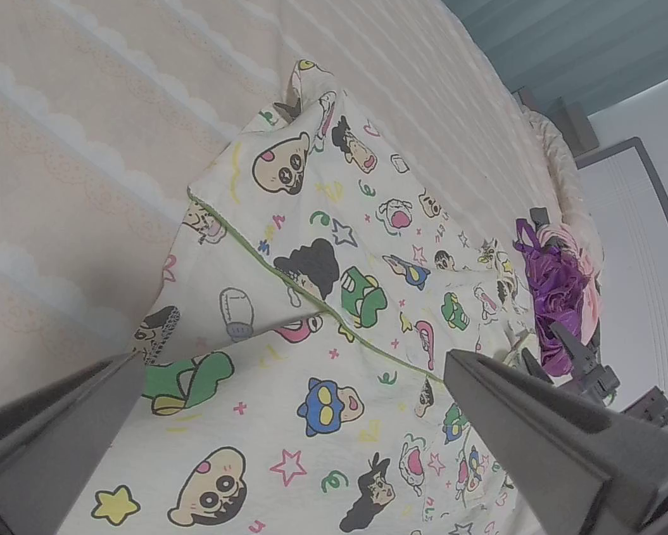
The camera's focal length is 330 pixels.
1. From the camera's point of view, is point (x=338, y=251) more than 14 inches away?
(1) No
(2) Yes
(1) No
2. Hey, which is nearer the camera, point (x=318, y=434) or point (x=519, y=215)?
(1) point (x=318, y=434)
(2) point (x=519, y=215)
(1) point (x=318, y=434)
3. Quick one: how much further out is point (x=127, y=305) than point (x=11, y=320)?
(1) 1.6 inches
(2) 0.9 inches
(1) 1.6 inches
4. Let me know whether point (x=437, y=365) is farther from the camera than 6 inches.
(1) Yes
(2) No
(1) Yes
5. distance from camera to point (x=428, y=266)?
(1) 21.5 inches
(2) 14.5 inches
(2) 14.5 inches
6. How far apart, point to point, are point (x=338, y=251) and point (x=428, y=266)?
(1) 8.2 inches
(2) 5.8 inches
(3) 11.6 inches
(4) 16.4 inches
(2) 5.8 inches
7. If I drew a straight line from point (x=437, y=365) to point (x=127, y=305), how long would it be?
(1) 17.1 inches
(2) 39.5 inches
(3) 26.0 inches
(4) 11.3 inches
(4) 11.3 inches
